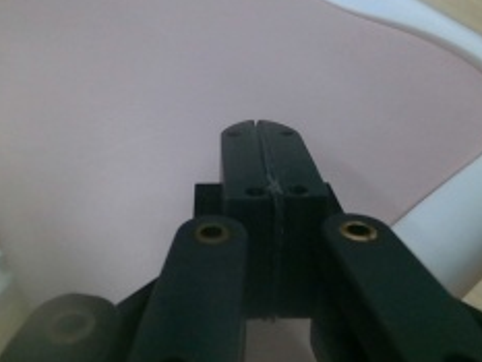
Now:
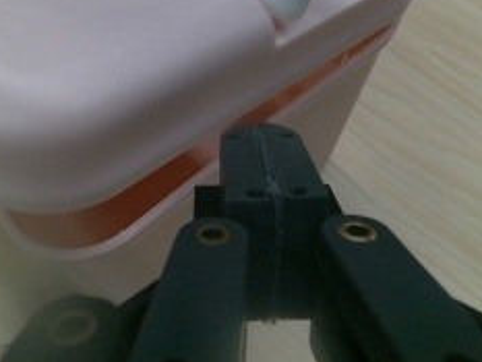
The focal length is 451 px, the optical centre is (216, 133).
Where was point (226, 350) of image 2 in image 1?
on the gripper
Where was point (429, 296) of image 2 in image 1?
on the gripper
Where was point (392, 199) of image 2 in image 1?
out of view
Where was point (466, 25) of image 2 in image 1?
out of view
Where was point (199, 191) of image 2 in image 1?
on the gripper
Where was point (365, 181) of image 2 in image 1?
hidden
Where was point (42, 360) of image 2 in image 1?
on the gripper
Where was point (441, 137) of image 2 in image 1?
out of view
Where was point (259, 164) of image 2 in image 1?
on the gripper
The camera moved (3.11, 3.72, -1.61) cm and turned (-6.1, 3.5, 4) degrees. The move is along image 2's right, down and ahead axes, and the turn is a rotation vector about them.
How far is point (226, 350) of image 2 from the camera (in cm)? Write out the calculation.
Same point in image 1: it moves with the camera, so can't triangulate
Depth ≈ 5.0 cm
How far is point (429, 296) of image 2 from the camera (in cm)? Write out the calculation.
Same point in image 1: it moves with the camera, so can't triangulate
Depth ≈ 5.7 cm
